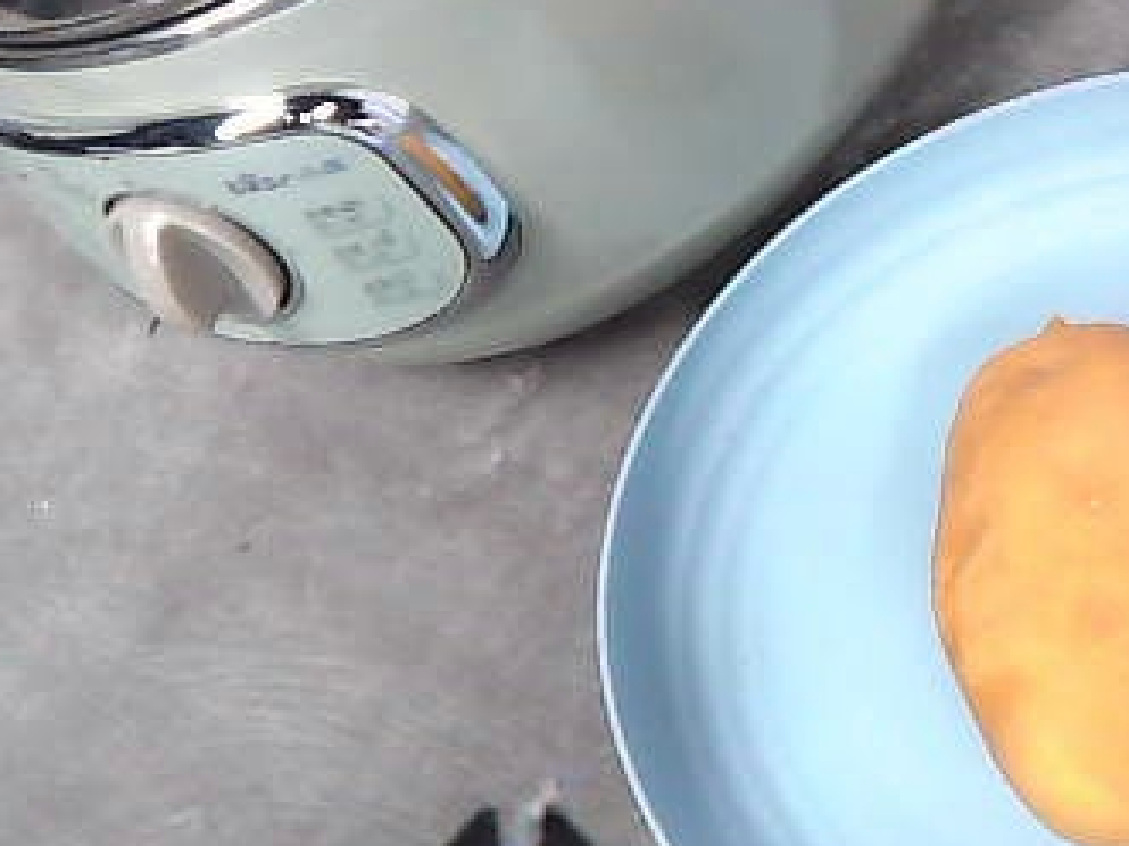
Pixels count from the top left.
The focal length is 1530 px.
Question: How far is the knob from me, looking through this camera in cm?
Answer: 31.4 cm.

Question: How broad is the knob in cm?
Answer: 3.9 cm.

